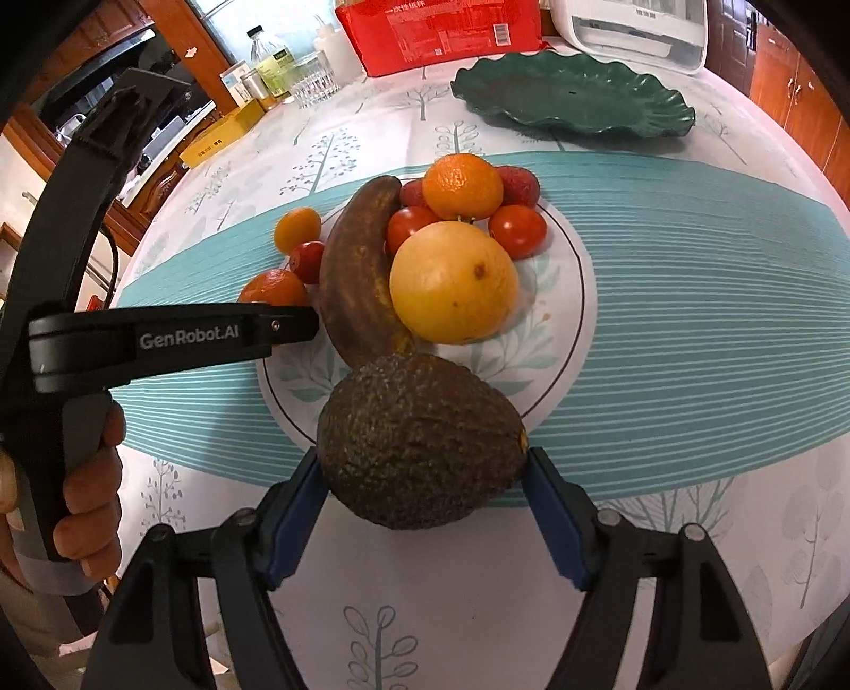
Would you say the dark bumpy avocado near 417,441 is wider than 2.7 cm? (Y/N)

Y

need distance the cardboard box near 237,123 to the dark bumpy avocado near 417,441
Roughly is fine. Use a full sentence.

The vector from the cardboard box near 237,123 to the dark bumpy avocado near 417,441 has a length of 66 cm.

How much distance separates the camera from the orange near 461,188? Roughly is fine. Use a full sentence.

The orange near 461,188 appears at a camera distance of 13 cm.

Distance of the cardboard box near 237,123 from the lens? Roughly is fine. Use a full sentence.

Along the camera's viewing axis, the cardboard box near 237,123 is 40 cm out.

